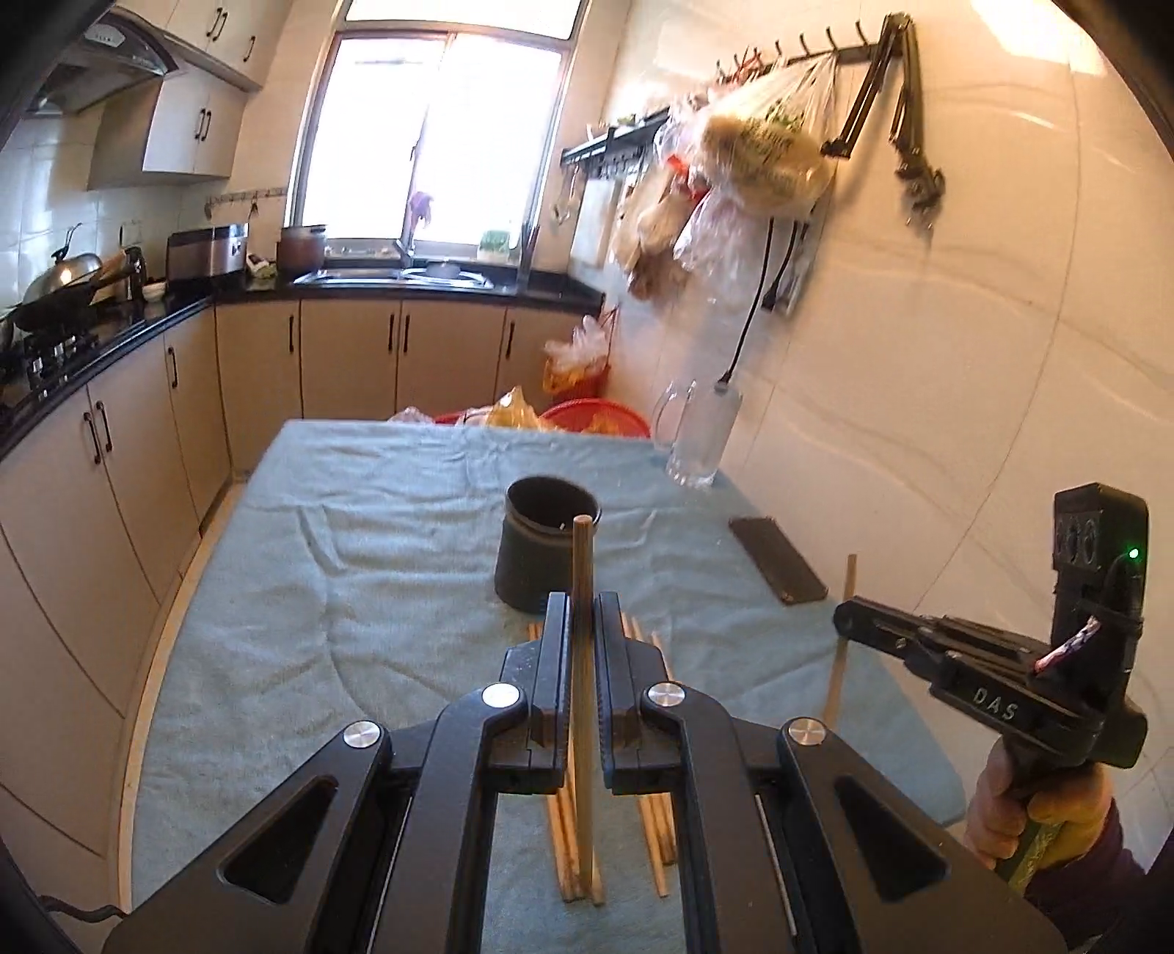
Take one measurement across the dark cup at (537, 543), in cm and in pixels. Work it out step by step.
Actual size ~ 12.3 cm
Opposite edges: (512, 606), (563, 479)
Size in the image = sqrt((563 - 512)**2 + (606 - 479)**2) = 137 px
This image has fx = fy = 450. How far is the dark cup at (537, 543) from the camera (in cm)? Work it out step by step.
Distance = focal length * actual size / size in the image = 450 * 12.3 / 137 = 40.4 cm
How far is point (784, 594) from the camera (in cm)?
48.7
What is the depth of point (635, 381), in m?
1.305
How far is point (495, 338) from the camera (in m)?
1.504
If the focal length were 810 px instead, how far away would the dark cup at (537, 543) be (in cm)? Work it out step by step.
Distance = focal length * actual size / size in the image = 810 * 12.3 / 137 = 72.7 cm
